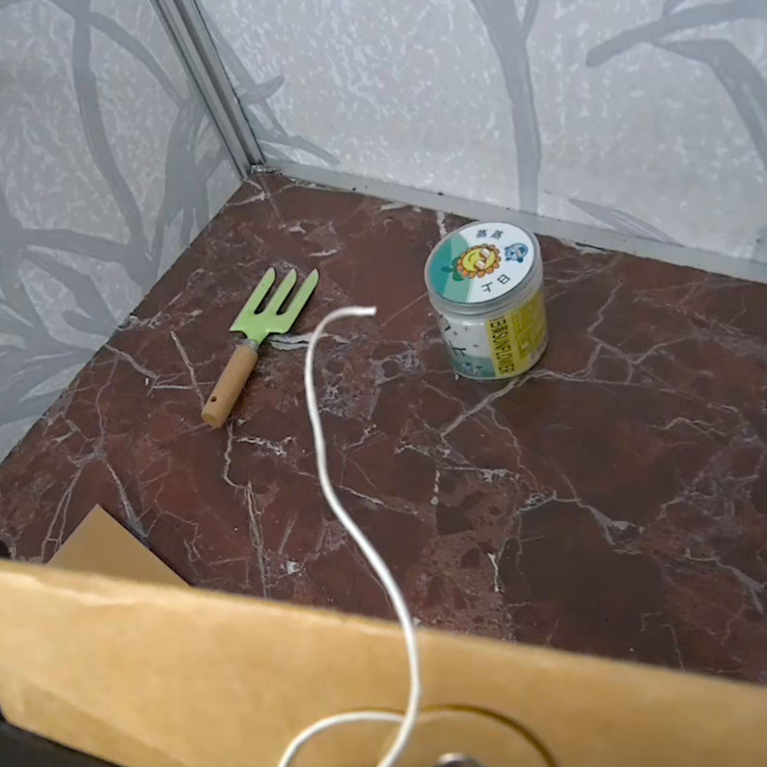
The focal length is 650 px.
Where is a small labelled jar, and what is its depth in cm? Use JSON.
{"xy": [486, 261], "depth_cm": 47.6}
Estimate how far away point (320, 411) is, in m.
0.57
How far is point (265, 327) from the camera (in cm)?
64.3
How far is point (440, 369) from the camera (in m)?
0.55
